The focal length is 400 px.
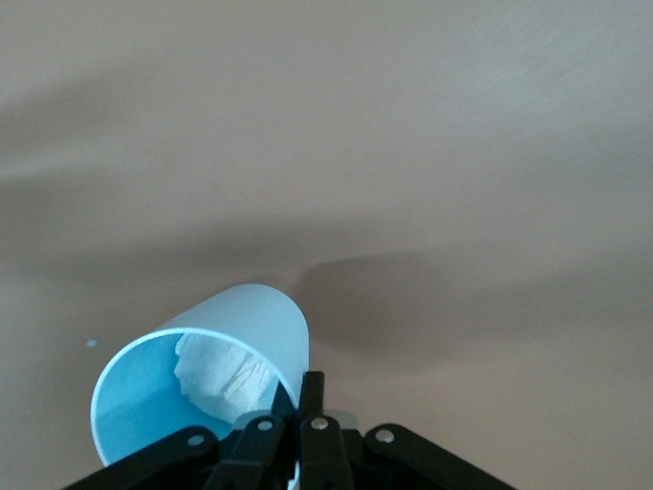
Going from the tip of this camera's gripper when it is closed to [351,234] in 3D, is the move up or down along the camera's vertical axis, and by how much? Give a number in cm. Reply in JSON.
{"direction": "up", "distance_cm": 6.7}

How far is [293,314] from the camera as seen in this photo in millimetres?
223

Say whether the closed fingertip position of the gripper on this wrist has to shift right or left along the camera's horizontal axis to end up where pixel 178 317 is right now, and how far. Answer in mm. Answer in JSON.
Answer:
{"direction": "left", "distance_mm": 52}

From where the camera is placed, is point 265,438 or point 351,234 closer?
point 265,438

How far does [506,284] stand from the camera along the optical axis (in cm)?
23.3

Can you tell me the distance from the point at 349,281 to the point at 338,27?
145 mm

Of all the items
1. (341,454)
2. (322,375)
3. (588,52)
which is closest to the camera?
(341,454)

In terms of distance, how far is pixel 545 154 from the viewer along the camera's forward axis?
214 millimetres

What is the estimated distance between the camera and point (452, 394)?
25.4 cm

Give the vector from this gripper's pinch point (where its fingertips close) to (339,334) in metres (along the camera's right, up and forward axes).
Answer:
(0.017, 0.003, 0.091)

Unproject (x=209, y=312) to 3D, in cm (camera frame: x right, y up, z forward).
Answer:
(-5.1, -2.9, 17.0)

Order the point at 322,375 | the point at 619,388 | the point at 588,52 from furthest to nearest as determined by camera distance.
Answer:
the point at 619,388
the point at 588,52
the point at 322,375

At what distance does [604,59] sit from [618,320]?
14.4cm

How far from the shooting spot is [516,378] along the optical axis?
24.5 cm

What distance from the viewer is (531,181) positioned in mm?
219

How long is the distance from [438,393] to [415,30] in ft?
0.713

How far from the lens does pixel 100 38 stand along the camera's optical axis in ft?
0.764

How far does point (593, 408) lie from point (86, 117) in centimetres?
36.3

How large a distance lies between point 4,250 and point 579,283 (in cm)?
37.2

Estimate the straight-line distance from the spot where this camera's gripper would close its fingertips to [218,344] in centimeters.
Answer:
7.4

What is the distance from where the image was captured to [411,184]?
0.228 metres

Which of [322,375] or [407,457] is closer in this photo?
[407,457]

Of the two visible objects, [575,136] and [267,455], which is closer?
[267,455]

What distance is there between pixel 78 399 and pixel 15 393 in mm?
51

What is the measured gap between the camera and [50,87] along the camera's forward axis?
0.241m

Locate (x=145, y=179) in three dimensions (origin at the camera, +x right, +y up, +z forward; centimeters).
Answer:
(-11.6, 4.3, 24.8)

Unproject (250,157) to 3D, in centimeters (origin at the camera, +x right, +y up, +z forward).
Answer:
(-4.7, 5.3, 23.7)
